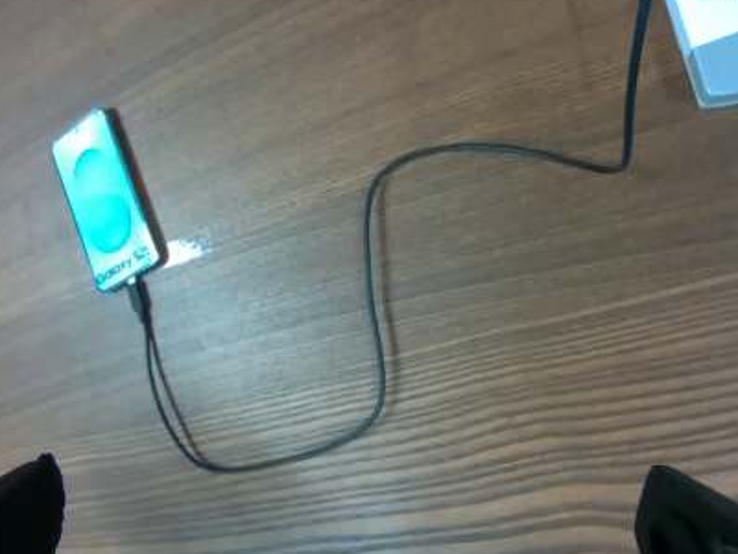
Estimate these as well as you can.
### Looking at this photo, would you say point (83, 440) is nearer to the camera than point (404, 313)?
no

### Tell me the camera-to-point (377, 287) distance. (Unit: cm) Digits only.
41.3

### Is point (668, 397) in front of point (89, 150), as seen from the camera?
yes

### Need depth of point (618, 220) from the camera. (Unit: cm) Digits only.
36.1

